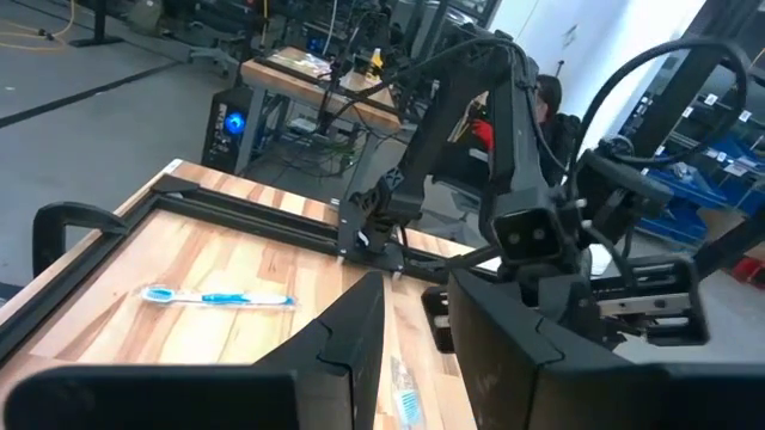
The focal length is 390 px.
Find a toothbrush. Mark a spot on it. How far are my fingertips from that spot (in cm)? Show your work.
Where the fingertips would meet: at (420, 286), depth ~ 11.0 cm
Toothbrush: at (158, 294), depth ~ 47.3 cm
Ahead = object depth - fingertip depth = 47.3 - 11.0 = 36.3 cm
Right of the fingertips ~ -28.9 cm
Down from the fingertips ~ 7.4 cm
Distance = sqrt(ahead**2 + right**2 + down**2) = sqrt(36.3**2 + (-28.9)**2 + 7.4**2) = 47.0 cm
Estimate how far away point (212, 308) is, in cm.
48.7
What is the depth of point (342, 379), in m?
0.051
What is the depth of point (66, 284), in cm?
42.4
